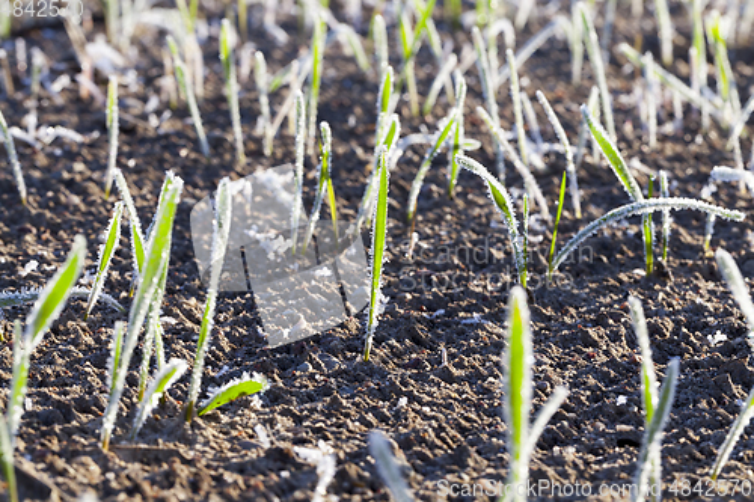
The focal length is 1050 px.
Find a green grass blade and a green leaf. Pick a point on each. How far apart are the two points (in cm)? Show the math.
Green grass blade: at (210, 305), depth: about 34.6 cm
Green leaf: at (234, 392), depth: about 35.4 cm
Offset in the image plane: about 3.1 cm
Depth offset = 35.4 - 34.6 = 0.8 cm
Total distance = sqrt(offset in the image plane^2 + depth offset^2) = sqrt(3.1^2 + 0.8^2) = 3.2 cm
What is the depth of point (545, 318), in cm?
42.9
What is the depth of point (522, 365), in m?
0.285
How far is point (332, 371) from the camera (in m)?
0.395
